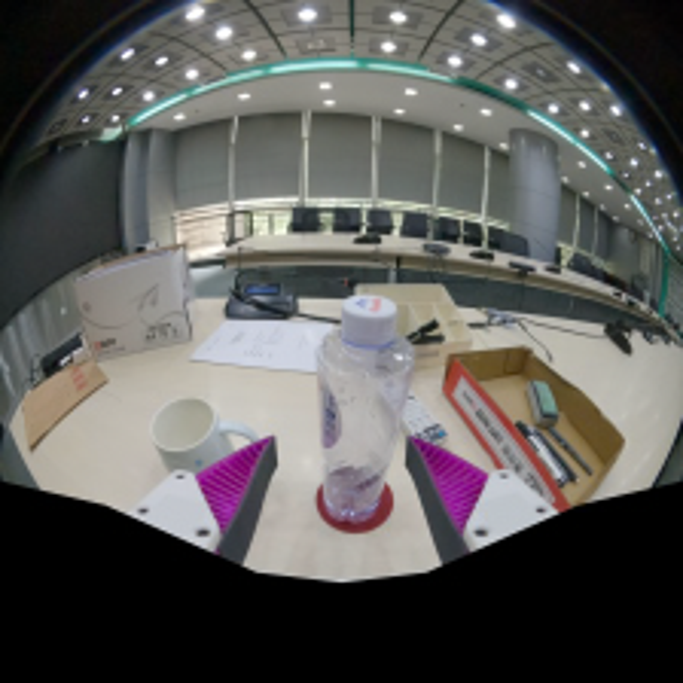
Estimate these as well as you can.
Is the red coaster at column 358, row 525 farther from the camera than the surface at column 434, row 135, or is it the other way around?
surface at column 434, row 135
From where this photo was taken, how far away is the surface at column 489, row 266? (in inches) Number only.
65.8
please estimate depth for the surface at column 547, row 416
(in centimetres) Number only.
33.7
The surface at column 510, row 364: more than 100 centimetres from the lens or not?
no
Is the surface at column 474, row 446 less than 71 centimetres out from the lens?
yes
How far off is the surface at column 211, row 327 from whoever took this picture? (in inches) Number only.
25.1
